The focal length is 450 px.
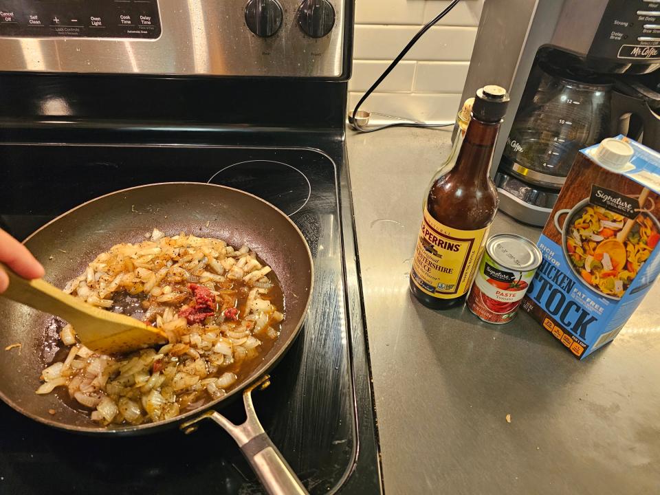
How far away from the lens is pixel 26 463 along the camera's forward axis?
51 centimetres

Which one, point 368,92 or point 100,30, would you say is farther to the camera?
point 368,92

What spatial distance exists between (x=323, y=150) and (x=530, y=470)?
0.72m

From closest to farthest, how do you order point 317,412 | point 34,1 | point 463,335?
point 317,412, point 463,335, point 34,1

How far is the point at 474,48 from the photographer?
92cm

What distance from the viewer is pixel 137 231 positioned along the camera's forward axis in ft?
2.76

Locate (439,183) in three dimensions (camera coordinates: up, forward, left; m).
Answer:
(0.09, 0.60, -0.15)

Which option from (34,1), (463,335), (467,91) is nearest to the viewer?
(463,335)

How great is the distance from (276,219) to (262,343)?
24 cm

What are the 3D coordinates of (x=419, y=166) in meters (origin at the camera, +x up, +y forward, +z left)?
(0.18, 1.01, -0.20)

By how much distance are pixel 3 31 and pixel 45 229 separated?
386 millimetres

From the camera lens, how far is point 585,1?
1.96 ft

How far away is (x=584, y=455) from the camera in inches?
20.7

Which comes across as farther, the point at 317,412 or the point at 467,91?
the point at 467,91

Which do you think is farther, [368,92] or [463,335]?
[368,92]

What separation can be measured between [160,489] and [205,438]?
0.07 m

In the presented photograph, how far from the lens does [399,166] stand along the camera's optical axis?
101 cm

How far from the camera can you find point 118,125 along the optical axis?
1008mm

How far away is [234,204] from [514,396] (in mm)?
565

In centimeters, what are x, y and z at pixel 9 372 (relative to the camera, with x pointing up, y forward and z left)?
(-17, 60, 43)

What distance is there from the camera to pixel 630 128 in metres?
0.72

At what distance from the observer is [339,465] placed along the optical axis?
50cm

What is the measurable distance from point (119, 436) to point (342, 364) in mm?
275
